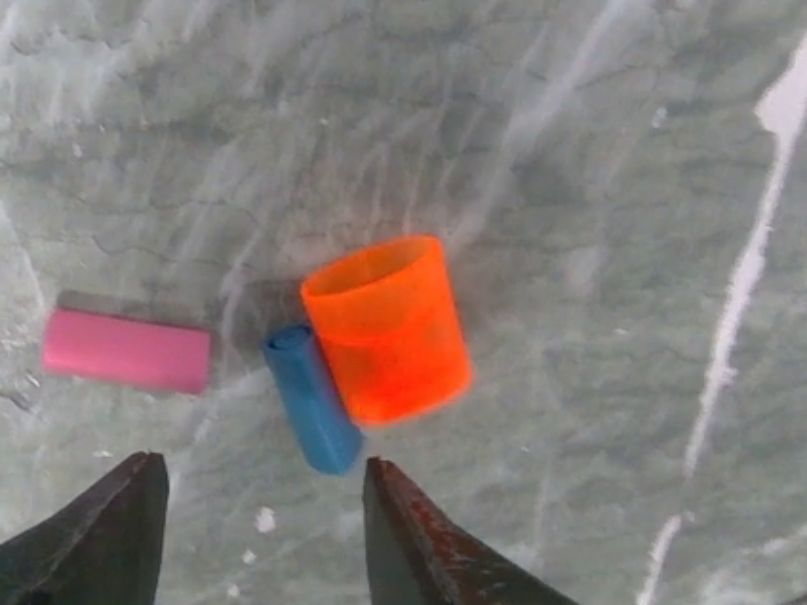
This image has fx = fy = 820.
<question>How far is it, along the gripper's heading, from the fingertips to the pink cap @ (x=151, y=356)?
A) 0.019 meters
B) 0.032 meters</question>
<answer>A</answer>
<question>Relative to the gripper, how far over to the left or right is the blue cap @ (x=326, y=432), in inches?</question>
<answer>right by 0.4 inches</answer>
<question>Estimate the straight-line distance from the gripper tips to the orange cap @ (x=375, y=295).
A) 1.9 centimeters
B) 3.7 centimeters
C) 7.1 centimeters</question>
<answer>B</answer>
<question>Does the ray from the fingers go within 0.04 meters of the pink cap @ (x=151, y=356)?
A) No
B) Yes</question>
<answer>B</answer>
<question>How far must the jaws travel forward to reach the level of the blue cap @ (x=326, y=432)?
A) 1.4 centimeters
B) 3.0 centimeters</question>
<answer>A</answer>
